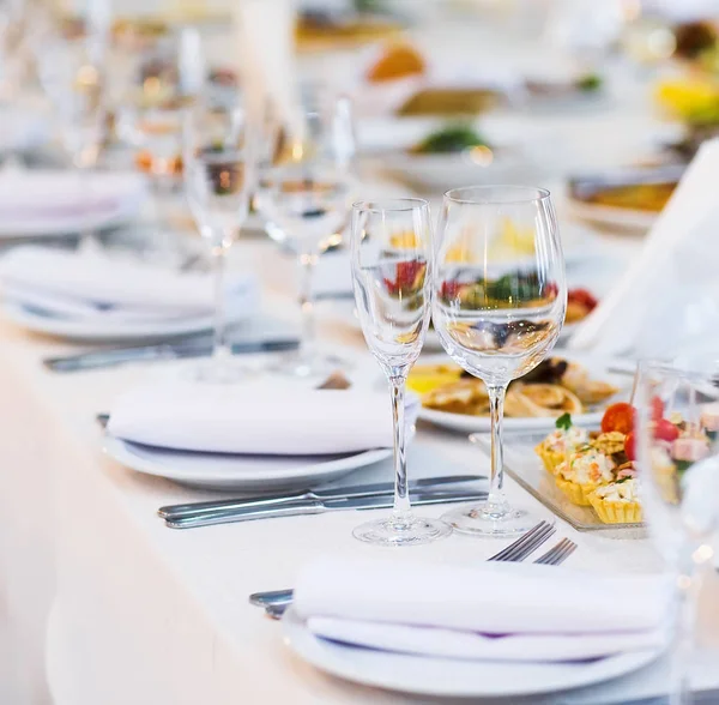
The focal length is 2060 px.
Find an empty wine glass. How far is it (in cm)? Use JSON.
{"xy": [497, 311], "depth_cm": 125.8}
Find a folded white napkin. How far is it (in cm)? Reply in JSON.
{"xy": [482, 608], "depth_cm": 112.4}
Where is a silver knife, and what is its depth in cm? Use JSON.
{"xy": [308, 496], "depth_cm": 138.5}
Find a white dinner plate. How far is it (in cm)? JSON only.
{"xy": [452, 669], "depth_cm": 111.0}
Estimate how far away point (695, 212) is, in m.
1.698
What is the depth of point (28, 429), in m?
1.730
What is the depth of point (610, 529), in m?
1.297
